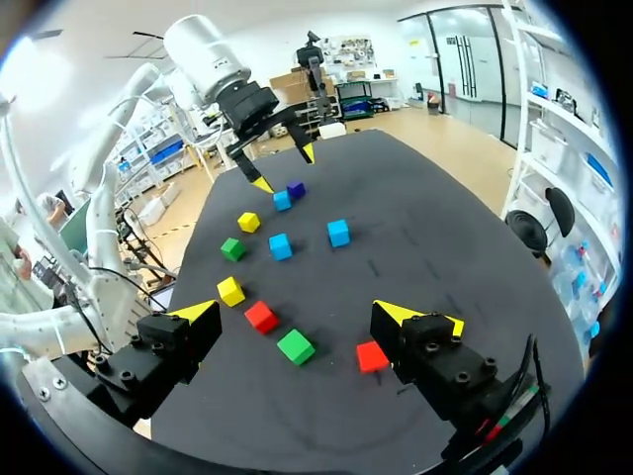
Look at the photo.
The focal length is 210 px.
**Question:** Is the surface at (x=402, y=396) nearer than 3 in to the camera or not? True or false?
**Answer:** False

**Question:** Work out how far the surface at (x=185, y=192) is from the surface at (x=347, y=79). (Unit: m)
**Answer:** ~3.917 m

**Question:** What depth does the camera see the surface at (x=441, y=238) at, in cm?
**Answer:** Around 29.6 cm.

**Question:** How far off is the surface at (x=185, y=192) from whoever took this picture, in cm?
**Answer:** It's 305.9 cm away.

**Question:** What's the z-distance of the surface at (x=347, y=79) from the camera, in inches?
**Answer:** Roughly 139.1 in from the viewpoint.

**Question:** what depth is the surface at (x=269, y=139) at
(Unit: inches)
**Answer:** Around 152.8 in.

